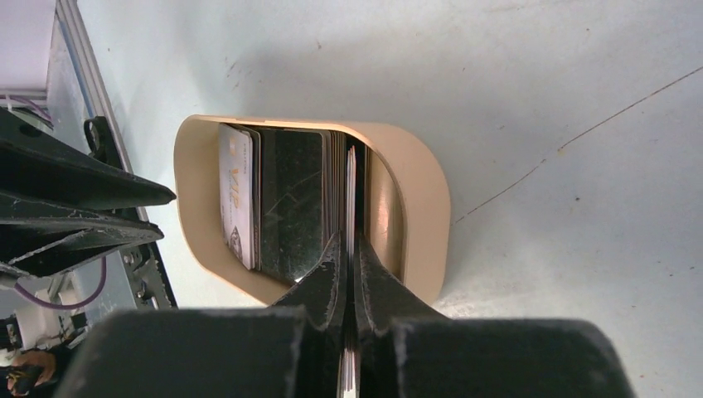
In terms of the image's left and right, which way does the white VIP card near [235, 140] go to reach the beige oval tray near [409, 190]?
a: right b: left
a
The white VIP card near [235, 140] is fixed. To meet it, should the beige oval tray near [409, 190] go farther from the camera or closer to the camera? Pick one of those two.
a: farther b: closer
a
